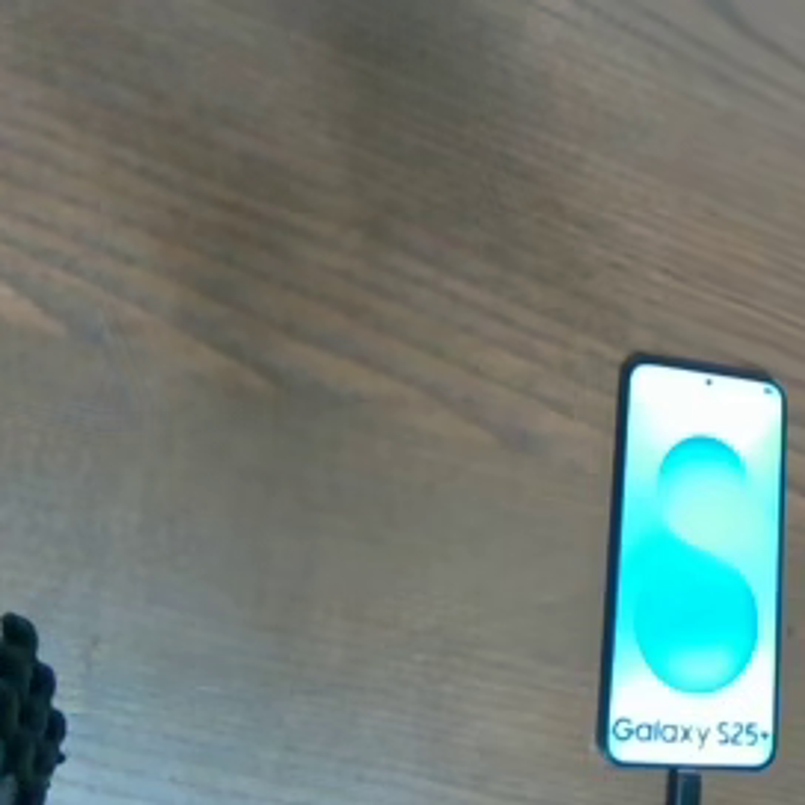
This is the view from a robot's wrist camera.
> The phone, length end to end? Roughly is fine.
0.16 m
